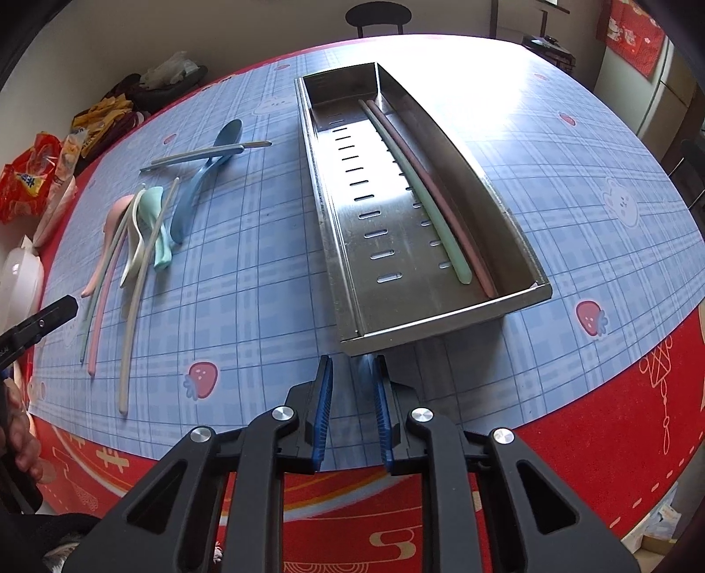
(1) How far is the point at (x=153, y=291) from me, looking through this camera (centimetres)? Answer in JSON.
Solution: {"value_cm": 18.4}
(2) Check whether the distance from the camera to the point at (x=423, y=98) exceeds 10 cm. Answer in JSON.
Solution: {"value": true}
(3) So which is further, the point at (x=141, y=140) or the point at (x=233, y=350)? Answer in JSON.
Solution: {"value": "point at (x=141, y=140)"}
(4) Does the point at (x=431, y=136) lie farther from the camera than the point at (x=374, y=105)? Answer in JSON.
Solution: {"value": false}
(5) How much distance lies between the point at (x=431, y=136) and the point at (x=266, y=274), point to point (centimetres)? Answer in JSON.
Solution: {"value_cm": 15.4}
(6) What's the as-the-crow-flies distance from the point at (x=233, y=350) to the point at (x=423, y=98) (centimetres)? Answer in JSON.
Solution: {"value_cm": 30.0}
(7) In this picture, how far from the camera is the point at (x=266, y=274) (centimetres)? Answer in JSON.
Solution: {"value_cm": 17.1}
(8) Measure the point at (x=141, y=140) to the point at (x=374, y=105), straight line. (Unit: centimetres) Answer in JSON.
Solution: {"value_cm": 45.8}
